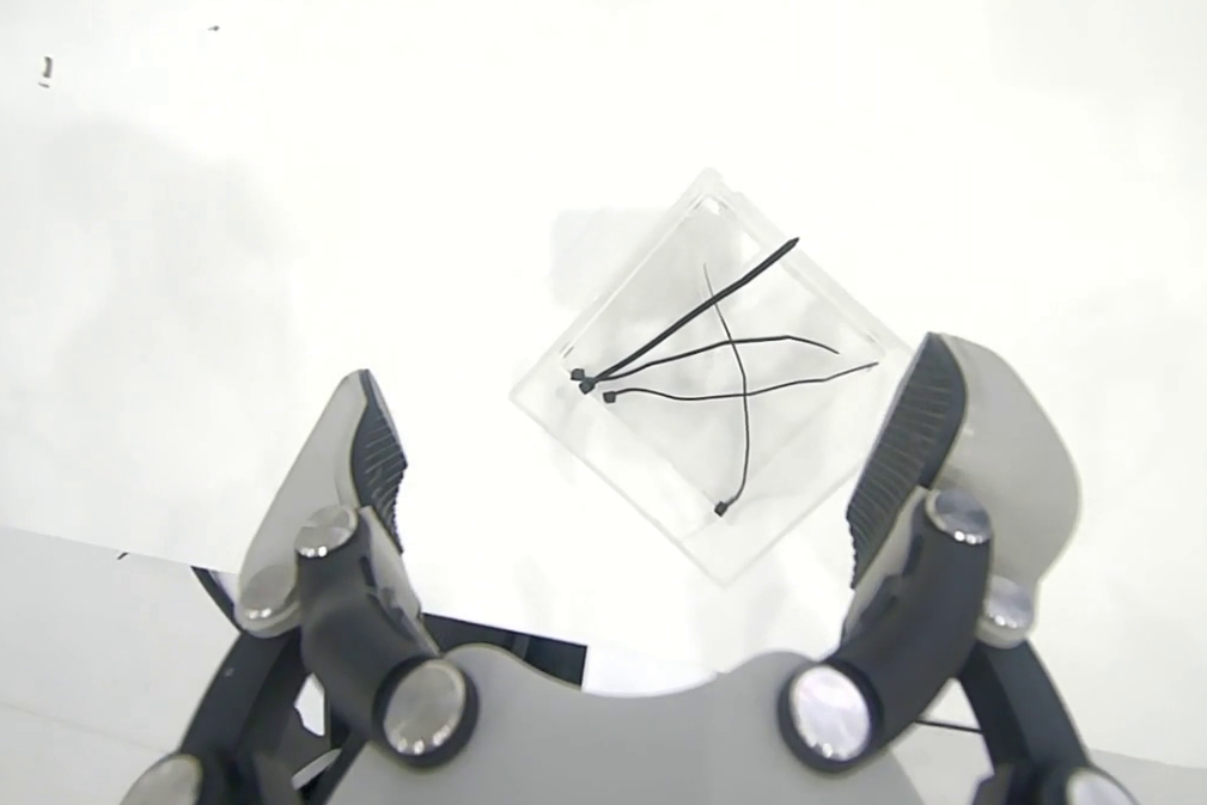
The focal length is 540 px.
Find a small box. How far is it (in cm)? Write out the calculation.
Pixel: (671, 450)
Edge pixels: (624, 496), (822, 273)
Span in pixels = sqrt((822 - 624)^2 + (496 - 273)^2) = 298 px
Actual span: about 11.6 cm
Distance = focal length * actual span / span in pixels = 540 * 11.6 / 298 = 21.0 cm
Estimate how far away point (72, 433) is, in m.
0.248
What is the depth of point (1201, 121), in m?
0.164
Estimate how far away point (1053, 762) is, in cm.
6.4
